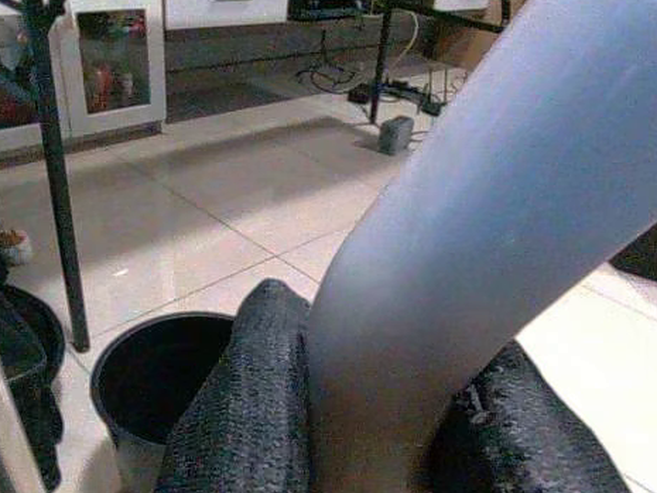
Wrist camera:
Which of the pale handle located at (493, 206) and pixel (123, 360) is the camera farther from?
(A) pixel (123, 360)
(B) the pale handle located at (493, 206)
A
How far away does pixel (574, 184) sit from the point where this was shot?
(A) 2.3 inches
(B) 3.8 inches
A
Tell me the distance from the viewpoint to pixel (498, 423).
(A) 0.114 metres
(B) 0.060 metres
B
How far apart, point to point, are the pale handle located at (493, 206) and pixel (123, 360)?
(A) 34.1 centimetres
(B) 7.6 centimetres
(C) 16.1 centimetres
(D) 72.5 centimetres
D
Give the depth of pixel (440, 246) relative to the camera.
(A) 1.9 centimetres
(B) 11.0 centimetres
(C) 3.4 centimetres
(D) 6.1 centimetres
D
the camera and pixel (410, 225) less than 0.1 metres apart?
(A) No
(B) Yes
B
